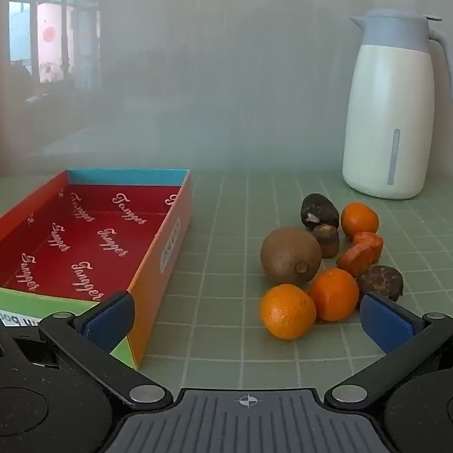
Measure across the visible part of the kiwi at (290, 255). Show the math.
Real span ≈ 5.3 cm
Opposite edges: (260, 254), (322, 257)
Span in pixels = √((322 − 260)² + (257 − 254)²) = 62 px
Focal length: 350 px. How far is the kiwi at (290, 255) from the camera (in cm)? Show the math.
Depth = focal length × real span ÷ span in pixels = 350 × 5.3 ÷ 62 = 29.9 cm
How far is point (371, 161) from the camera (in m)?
0.460
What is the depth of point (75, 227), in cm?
38.7
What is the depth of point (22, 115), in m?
0.576
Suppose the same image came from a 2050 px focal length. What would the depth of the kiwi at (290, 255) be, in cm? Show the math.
Depth = focal length × real span ÷ span in pixels = 2050 × 5.3 ÷ 62 = 175.2 cm
